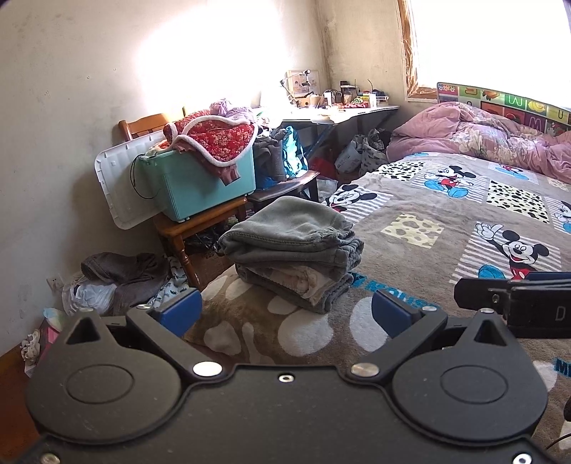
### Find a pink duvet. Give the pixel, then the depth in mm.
(x=474, y=137), 1191 mm

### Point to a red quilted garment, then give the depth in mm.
(x=217, y=137), 957 mm

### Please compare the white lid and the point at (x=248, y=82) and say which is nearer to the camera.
The white lid is nearer the lens.

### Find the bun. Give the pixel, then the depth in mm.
This photo doesn't show any bun.

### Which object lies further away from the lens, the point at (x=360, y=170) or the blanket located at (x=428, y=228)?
It's the point at (x=360, y=170).

